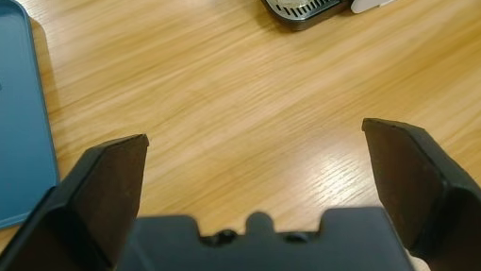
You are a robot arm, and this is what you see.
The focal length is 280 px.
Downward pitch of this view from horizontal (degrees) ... 73 degrees
